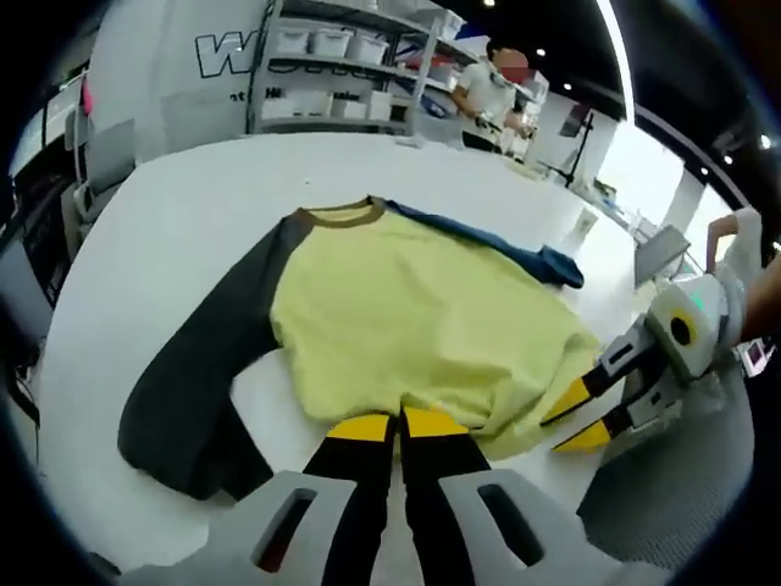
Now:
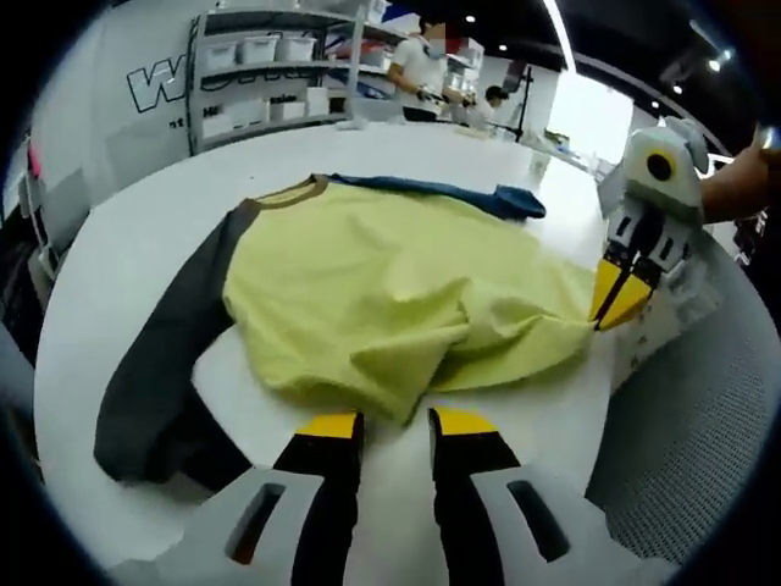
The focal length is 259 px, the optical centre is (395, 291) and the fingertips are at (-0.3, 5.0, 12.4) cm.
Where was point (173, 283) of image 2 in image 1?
[218, 287]
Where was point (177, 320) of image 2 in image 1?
[218, 329]
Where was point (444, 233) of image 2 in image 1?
[487, 292]
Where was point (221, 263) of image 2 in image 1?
[271, 276]
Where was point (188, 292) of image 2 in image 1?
[233, 301]
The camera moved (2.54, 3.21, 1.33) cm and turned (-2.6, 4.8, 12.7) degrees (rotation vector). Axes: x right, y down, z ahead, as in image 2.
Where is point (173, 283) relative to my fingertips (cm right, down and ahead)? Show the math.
In image 1: (218, 287)
Lens distortion: too large to triangulate
Depth by eye: about 17.7 cm
Right of the camera: about -20.8 cm
Down from the camera: about -0.7 cm
From the fingertips = (right, down, depth) - fingertips = (-20.8, -0.7, 17.7) - (-0.3, 5.0, 12.4) = (-20.5, -5.7, 5.3) cm
Between the fingers? no
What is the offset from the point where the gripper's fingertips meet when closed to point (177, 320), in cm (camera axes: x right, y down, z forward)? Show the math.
In image 1: (218, 329)
Lens distortion: too large to triangulate
Depth by eye: about 15.0 cm
Right of the camera: about -17.2 cm
Down from the camera: about 2.3 cm
From the fingertips = (right, down, depth) - fingertips = (-17.2, 2.3, 15.0) - (-0.3, 5.0, 12.4) = (-16.9, -2.7, 2.6) cm
Between the fingers? no
